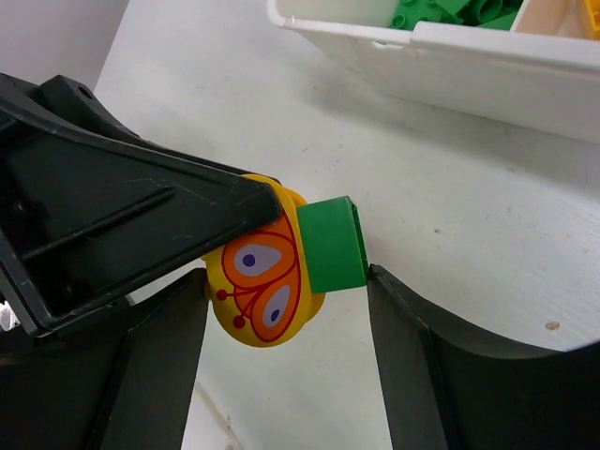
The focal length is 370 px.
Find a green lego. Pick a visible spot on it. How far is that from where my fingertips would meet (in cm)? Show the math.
Where the fingertips would meet: at (288, 275), depth: about 14.9 cm
Green lego: at (330, 224), depth: about 12.8 cm
Ahead = object depth - fingertip depth = 12.8 - 14.9 = -2.1 cm
Right of the fingertips: about 1.5 cm
Down from the fingertips: about -2.0 cm
Distance = sqrt(ahead^2 + right^2 + down^2) = sqrt((-2.1)^2 + 1.5^2 + (-2.0)^2) = 3.3 cm
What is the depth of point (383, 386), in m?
0.121
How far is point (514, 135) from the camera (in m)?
0.190
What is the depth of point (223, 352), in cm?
29.2
